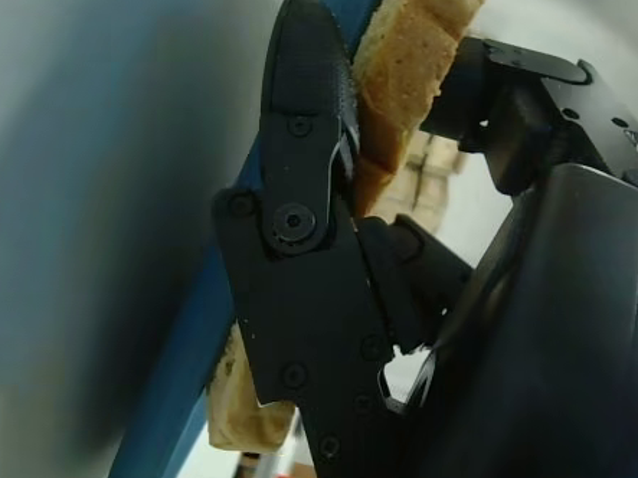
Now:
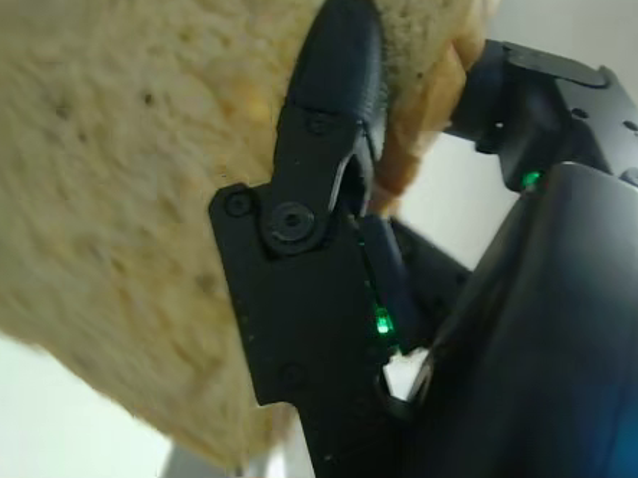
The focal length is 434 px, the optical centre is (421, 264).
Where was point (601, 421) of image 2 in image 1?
on the gripper
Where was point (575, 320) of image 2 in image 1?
on the gripper
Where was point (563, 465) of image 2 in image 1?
on the gripper
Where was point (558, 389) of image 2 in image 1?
on the gripper
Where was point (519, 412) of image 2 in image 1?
on the gripper
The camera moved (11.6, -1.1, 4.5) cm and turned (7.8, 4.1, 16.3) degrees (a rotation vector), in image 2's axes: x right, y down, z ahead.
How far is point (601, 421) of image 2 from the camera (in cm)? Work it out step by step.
Match in image 1: it moves with the camera, so can't triangulate
Depth by eye ~ 5.5 cm
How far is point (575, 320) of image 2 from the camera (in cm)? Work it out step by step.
Match in image 1: it moves with the camera, so can't triangulate
Depth by eye ~ 5.9 cm
